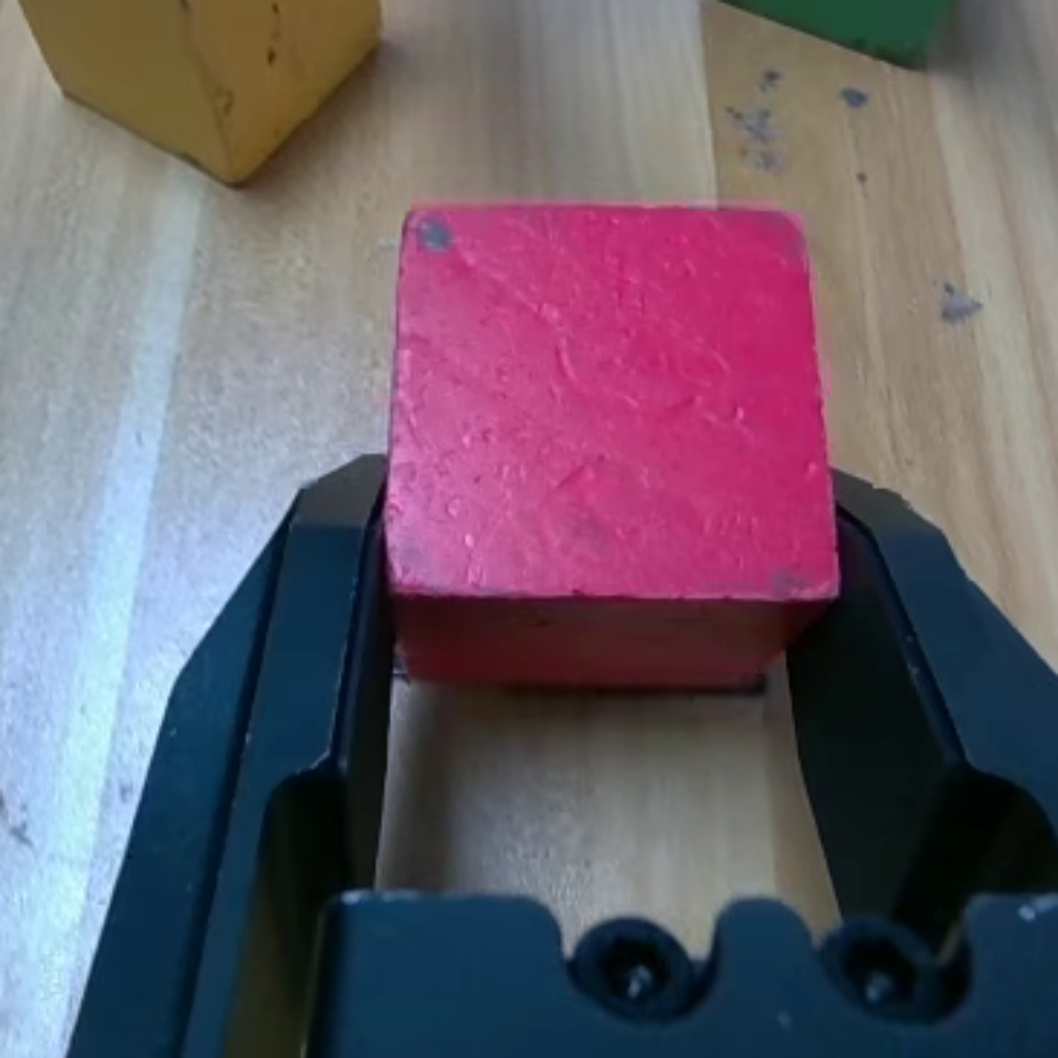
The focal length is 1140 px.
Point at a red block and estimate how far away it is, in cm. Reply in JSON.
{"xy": [608, 429], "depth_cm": 10.1}
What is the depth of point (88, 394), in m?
0.16
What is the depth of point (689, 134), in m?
0.19
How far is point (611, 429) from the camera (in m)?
0.10
